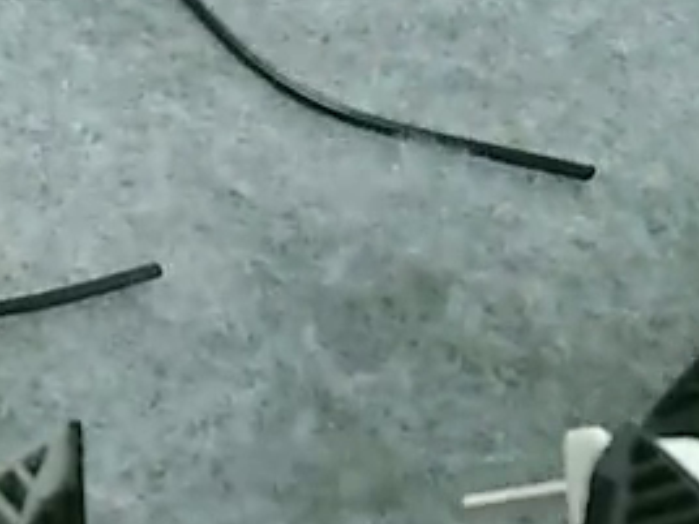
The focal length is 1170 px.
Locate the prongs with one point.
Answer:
(520, 496)

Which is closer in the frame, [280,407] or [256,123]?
[280,407]

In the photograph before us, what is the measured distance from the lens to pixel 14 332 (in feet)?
0.748

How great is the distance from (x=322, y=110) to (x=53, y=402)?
0.116m

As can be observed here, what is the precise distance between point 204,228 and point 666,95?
6.59 inches

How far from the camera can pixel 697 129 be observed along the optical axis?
1.180 ft

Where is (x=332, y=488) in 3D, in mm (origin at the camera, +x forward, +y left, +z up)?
(235, 3, -45)

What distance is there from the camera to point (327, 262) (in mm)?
271

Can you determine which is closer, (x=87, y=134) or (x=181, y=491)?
(x=181, y=491)

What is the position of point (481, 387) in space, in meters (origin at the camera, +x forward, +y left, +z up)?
(0.266, -0.029, -0.028)

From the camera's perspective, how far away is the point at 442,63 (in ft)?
1.099

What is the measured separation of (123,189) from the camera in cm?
26.2

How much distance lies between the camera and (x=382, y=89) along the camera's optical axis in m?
0.318

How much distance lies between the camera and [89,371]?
0.753 feet

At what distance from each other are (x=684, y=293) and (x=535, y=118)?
0.205ft

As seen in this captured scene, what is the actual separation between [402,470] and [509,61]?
0.487ft

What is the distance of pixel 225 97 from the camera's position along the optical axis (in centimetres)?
29.3

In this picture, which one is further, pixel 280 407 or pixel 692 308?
pixel 692 308
